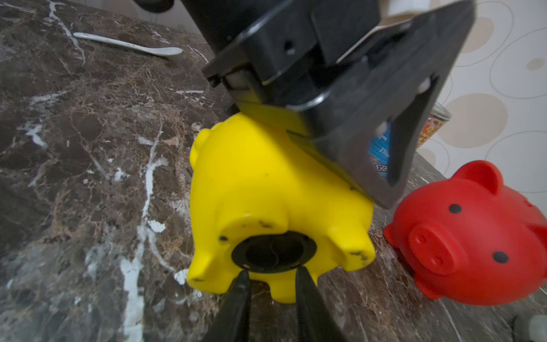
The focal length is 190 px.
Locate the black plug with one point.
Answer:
(273, 251)

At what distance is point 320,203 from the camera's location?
0.083 meters

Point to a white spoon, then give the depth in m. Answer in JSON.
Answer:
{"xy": [127, 44], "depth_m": 0.272}

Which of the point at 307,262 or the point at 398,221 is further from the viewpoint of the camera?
the point at 398,221

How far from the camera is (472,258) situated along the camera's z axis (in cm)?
14.0

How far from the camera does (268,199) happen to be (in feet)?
0.254

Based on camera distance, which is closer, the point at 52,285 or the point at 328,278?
the point at 52,285

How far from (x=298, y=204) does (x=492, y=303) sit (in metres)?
0.186

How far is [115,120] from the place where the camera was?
7.37 inches

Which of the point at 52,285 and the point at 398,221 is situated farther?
the point at 398,221

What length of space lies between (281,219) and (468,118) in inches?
21.26

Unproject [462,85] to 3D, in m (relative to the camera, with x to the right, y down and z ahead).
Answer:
(0.404, -0.167, 0.406)

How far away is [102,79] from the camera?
21.7 centimetres

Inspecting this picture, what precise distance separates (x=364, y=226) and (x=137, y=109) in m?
0.239

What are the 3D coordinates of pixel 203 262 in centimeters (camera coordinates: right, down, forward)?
(-3.3, 4.2, 9.2)

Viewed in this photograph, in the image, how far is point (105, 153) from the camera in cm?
16.1

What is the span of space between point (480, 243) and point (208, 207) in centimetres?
19.0

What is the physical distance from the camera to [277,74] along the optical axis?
54 mm

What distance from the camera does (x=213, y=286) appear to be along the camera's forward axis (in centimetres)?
10.5
